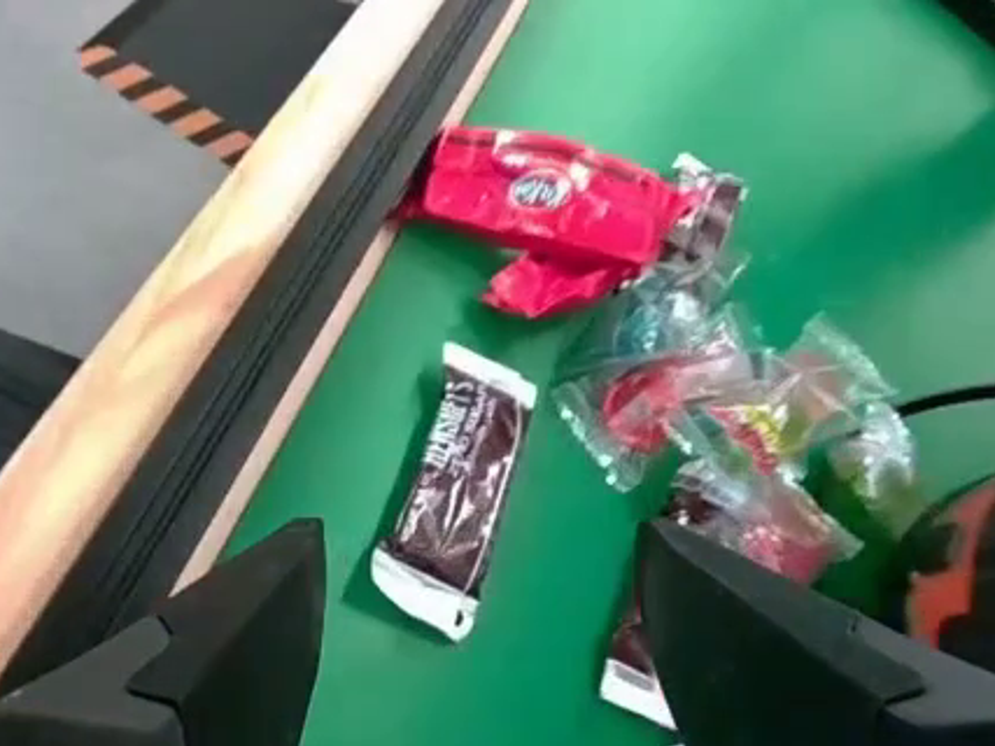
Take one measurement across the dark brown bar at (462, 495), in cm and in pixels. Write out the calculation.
Actual size: about 2.6 cm
Edges: (412, 478), (502, 509)
Size in the image = sqrt((502 - 412)^2 + (509 - 478)^2) = 95 px
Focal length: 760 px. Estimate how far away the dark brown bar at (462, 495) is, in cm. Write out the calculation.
Depth = focal length * actual size / size in the image = 760 * 2.6 / 95 = 20.8 cm
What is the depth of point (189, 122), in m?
1.229
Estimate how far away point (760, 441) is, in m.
0.224
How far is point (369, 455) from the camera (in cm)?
20.3
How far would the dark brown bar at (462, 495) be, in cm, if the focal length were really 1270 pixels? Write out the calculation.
Depth = focal length * actual size / size in the image = 1270 * 2.6 / 95 = 34.8 cm
